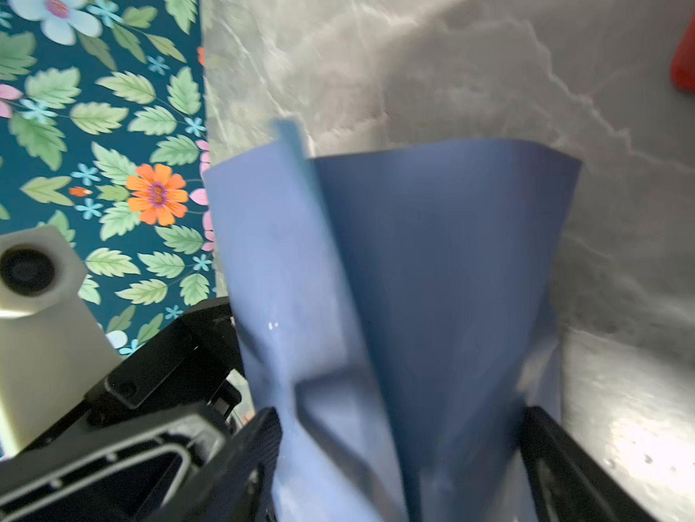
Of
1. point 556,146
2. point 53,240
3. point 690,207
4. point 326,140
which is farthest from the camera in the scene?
point 326,140

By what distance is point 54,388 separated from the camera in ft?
0.55

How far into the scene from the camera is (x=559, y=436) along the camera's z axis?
7.1 cm

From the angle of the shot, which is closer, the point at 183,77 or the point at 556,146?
the point at 556,146

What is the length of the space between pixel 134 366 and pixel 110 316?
21.22 inches

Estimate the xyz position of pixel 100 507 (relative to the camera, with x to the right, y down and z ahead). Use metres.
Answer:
(-0.088, 0.084, 0.130)

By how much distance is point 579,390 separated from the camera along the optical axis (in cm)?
11.3

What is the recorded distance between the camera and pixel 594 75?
98 mm

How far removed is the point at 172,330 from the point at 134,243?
507 millimetres

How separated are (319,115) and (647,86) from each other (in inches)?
8.97

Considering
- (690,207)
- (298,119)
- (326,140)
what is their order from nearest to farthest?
1. (690,207)
2. (326,140)
3. (298,119)

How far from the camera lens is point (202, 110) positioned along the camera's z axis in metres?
0.64

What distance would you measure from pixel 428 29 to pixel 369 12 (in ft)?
0.20

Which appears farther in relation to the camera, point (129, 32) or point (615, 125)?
point (129, 32)

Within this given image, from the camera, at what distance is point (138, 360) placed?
0.595ft

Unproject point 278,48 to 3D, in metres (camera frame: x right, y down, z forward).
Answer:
(-0.069, -0.206, 0.319)

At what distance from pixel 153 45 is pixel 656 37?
0.73 metres

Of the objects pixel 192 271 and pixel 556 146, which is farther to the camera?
pixel 192 271

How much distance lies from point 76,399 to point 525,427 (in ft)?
0.67

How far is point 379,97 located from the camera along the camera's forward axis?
0.20 meters

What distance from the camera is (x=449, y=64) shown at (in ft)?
0.50

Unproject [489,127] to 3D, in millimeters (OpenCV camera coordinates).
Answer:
(70, -62, 136)

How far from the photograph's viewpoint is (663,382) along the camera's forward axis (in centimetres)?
9.0
